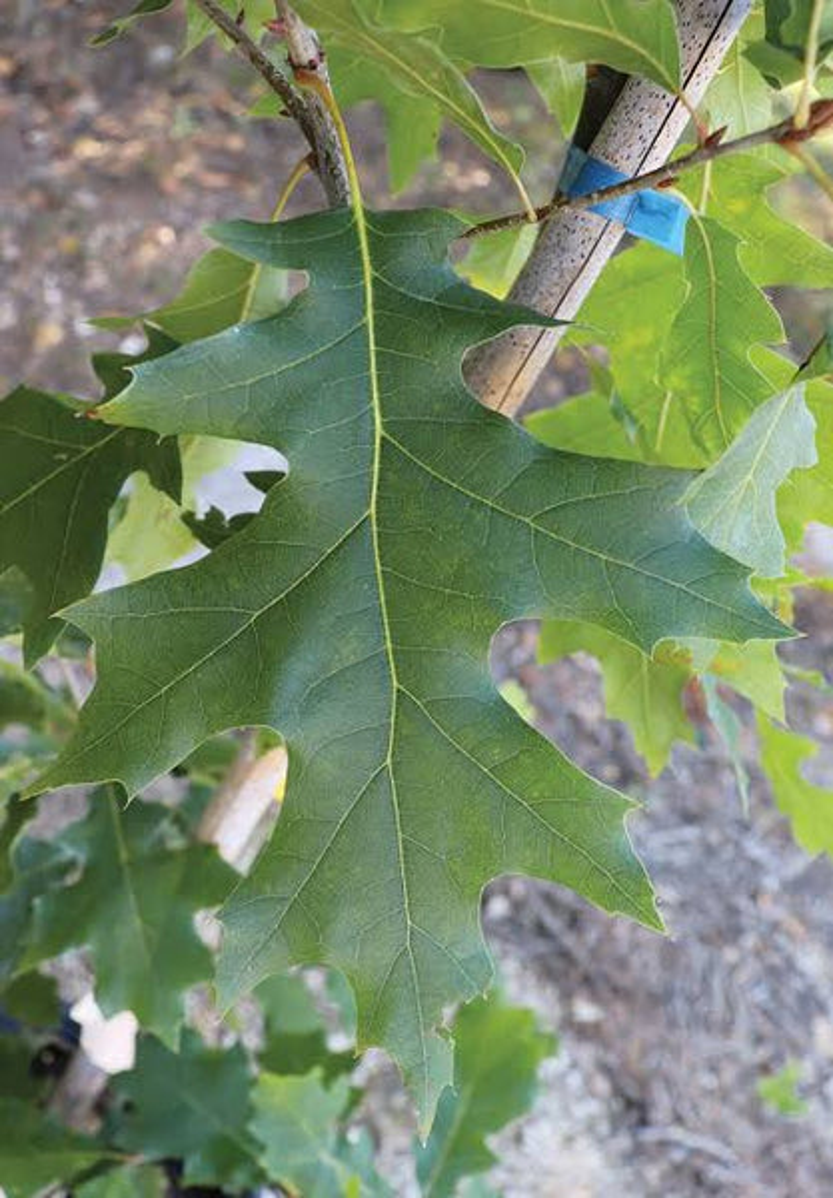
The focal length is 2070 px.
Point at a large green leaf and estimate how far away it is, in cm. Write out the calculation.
Position in the image: (386, 623)
Opposite edges: (370, 216), (426, 1111)
Span in the image = sqrt((426 - 370)^2 + (1111 - 216)^2) = 897 px
Actual span ≈ 16.7 cm
Distance from the camera = focal length * actual span / span in the image = 2070 * 16.7 / 897 = 38.5 cm
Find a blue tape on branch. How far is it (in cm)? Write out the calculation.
Position in the image: (628, 208)
Opposite edges: (566, 164), (684, 236)
Span in the image = sqrt((684 - 566)^2 + (236 - 164)^2) = 138 px
Actual span ≈ 2.8 cm
Distance from the camera = focal length * actual span / span in the image = 2070 * 2.8 / 138 = 42.0 cm
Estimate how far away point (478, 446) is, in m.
0.38
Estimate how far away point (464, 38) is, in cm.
37.1
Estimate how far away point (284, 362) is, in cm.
38.4
